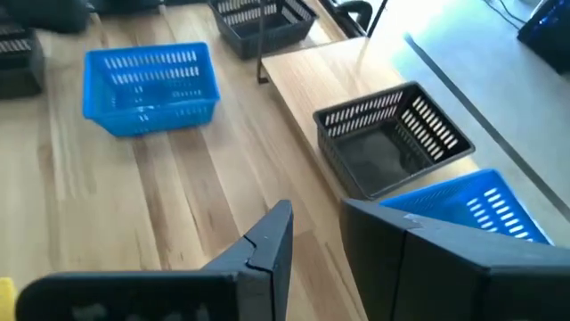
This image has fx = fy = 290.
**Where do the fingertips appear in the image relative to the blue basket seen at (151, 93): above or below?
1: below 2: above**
1

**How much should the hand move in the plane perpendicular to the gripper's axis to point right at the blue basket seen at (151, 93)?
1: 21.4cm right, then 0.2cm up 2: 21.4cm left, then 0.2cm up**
2

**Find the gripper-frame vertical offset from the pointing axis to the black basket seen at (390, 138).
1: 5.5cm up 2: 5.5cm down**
2

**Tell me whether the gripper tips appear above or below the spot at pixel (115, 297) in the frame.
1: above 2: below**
1

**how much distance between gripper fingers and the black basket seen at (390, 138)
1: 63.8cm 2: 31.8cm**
2

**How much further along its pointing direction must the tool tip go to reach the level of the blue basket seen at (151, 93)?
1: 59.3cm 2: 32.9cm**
2

